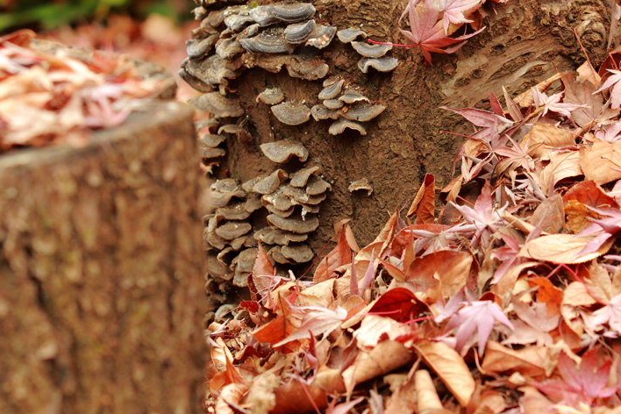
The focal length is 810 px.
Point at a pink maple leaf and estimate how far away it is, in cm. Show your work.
Location: (580, 380)
Opposite edges: (535, 385), (609, 375)
Span in the image = sqrt((609 - 535)^2 + (385 - 375)^2) = 75 px
Actual span: about 4.5 cm
Distance from the camera = focal length * actual span / span in the image = 810 * 4.5 / 75 = 48.6 cm
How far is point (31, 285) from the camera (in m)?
0.401
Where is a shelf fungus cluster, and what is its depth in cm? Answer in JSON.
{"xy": [274, 114], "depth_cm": 69.1}
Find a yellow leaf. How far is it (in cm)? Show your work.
Location: (561, 249)
Opposite edges: (522, 249), (610, 246)
Span in the image = sqrt((610 - 522)^2 + (249 - 246)^2) = 88 px
Actual span: about 5.9 cm
Distance from the camera = focal length * actual span / span in the image = 810 * 5.9 / 88 = 54.3 cm
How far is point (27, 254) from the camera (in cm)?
39.8
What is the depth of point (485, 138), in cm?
64.1
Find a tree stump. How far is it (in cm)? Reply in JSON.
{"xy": [410, 125], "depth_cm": 68.0}
